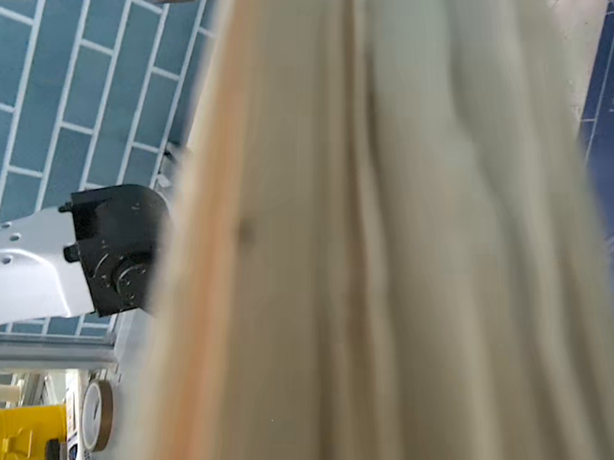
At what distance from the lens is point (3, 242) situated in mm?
360

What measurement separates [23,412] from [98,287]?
566mm

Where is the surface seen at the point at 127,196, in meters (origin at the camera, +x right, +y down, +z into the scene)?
(-0.131, -0.021, 0.413)

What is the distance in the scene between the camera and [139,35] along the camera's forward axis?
66.3 centimetres

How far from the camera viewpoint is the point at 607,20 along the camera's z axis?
24.8 cm

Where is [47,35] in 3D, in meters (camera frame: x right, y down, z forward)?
(-0.277, -0.195, 0.621)

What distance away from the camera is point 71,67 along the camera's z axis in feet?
2.107

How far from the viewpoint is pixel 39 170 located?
66.5cm

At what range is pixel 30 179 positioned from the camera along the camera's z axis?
0.663 metres

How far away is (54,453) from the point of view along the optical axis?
0.810m

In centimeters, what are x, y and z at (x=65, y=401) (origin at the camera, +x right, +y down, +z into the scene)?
(-37.5, 25.6, 87.0)

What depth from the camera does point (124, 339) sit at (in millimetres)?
730

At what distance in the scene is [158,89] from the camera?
0.693m
